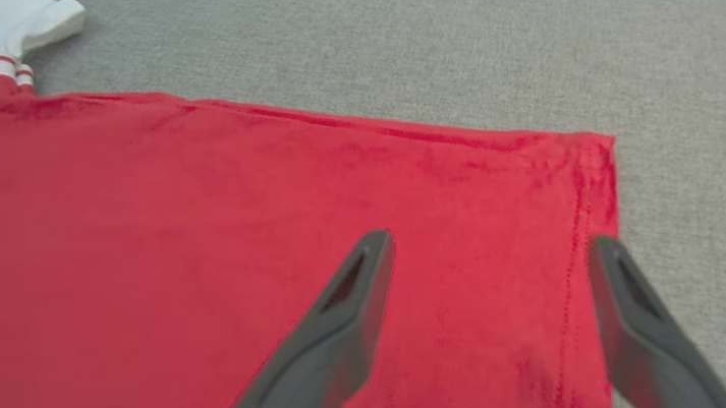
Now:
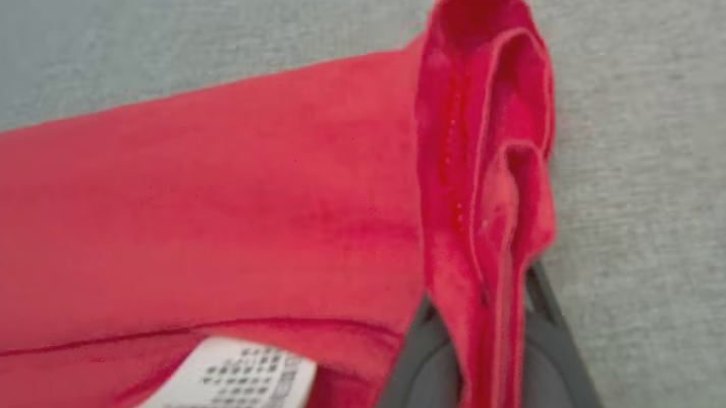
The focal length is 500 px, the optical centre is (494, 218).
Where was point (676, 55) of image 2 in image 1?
out of view
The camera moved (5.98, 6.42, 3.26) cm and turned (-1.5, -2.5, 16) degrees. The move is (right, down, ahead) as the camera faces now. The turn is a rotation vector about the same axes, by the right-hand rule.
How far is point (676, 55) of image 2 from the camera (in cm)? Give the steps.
In image 1: out of view, so can't triangulate
Depth ≈ 13.6 cm
